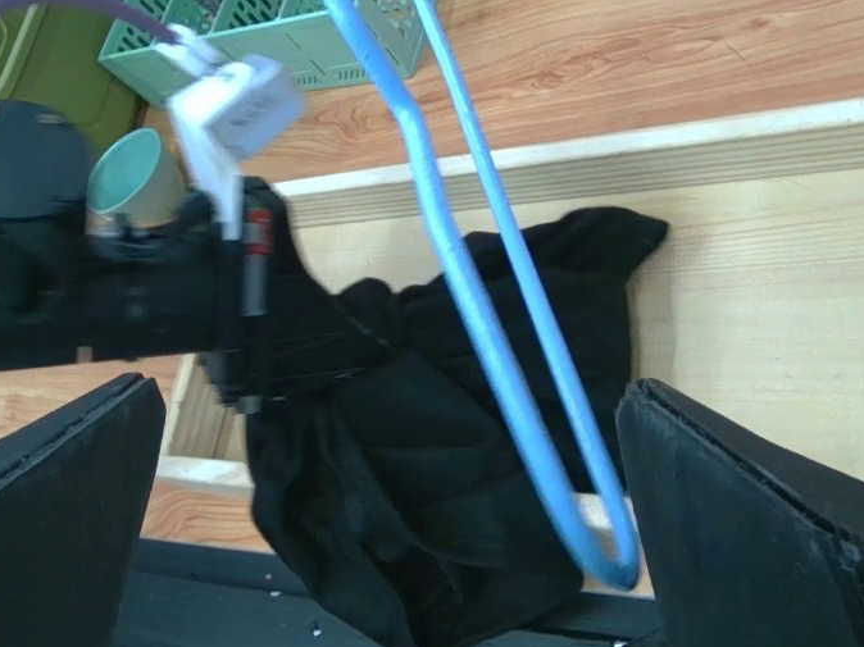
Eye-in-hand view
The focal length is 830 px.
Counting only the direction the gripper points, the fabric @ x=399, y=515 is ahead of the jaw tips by 10.0 cm.
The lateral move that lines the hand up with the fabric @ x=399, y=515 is 0.8 cm right.
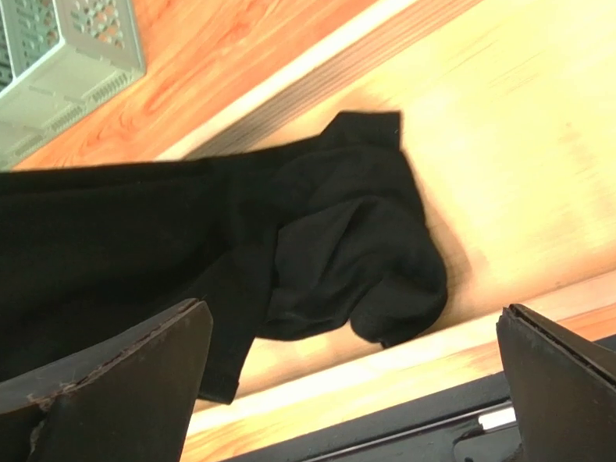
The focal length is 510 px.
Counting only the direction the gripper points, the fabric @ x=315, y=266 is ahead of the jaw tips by 14.6 cm.
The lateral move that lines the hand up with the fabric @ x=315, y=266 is 2.6 cm left.
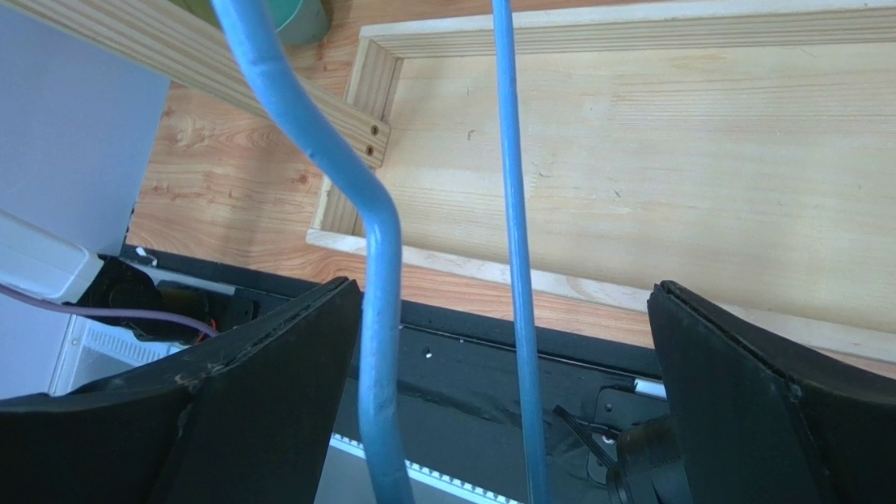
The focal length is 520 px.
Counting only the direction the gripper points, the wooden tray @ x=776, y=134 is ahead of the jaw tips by 21.6 cm.
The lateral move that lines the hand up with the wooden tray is 20.5 cm right.
